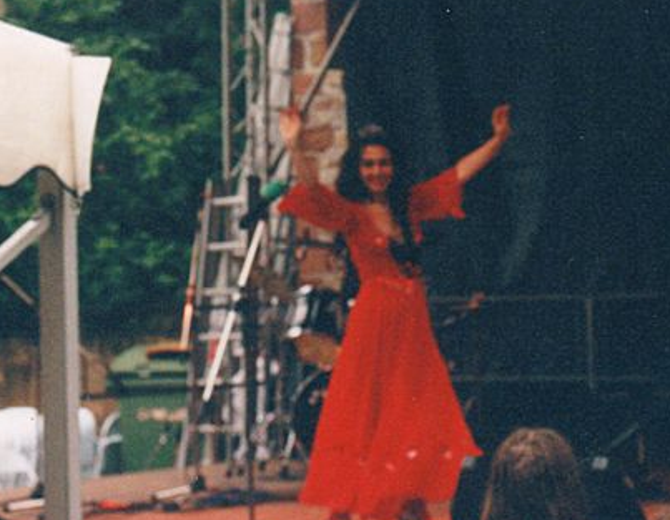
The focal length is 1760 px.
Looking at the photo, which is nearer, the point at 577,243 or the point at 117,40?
the point at 577,243

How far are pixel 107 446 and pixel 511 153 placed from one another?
5985 mm

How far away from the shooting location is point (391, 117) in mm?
10400

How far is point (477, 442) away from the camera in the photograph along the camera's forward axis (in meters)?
9.81

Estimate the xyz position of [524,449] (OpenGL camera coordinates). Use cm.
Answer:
(39, -39, -362)

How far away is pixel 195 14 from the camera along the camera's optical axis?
2471cm

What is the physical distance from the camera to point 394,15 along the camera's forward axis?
10.3 meters

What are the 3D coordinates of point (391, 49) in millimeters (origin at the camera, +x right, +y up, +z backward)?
(333, 1248, -10385)

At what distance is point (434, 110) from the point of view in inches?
403

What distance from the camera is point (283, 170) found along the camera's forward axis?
36.1 feet

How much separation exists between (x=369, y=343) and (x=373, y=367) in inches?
4.2

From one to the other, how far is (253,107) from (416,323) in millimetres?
3167

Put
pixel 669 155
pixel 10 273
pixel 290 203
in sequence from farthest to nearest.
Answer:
pixel 10 273 → pixel 669 155 → pixel 290 203

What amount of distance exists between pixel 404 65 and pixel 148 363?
9.52 m

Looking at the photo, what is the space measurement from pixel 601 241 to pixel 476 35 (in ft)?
4.58

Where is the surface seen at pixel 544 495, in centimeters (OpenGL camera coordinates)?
(41, -47, -350)

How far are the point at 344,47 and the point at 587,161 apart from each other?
5.56 feet

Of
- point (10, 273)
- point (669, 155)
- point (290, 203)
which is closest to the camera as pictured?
point (290, 203)

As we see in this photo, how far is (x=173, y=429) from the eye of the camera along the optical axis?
17.3 metres

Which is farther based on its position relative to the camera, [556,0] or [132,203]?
[132,203]

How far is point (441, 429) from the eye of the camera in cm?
754

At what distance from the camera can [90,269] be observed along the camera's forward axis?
23616mm

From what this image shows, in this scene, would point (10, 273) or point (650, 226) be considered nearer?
point (650, 226)
